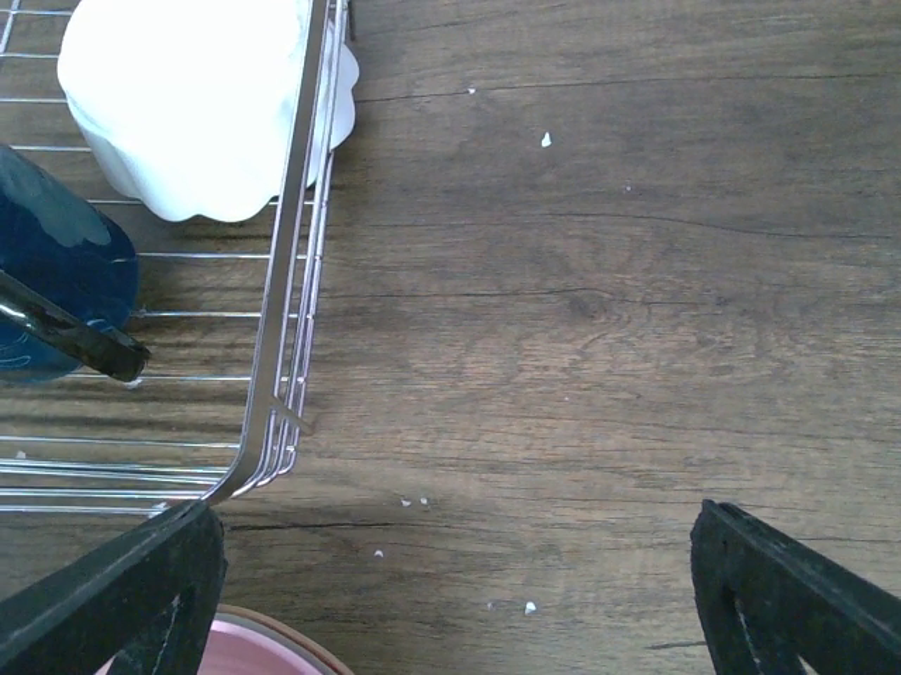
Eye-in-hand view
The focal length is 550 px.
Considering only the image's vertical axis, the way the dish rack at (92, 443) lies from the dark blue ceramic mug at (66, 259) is down.
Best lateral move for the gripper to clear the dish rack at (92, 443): right.
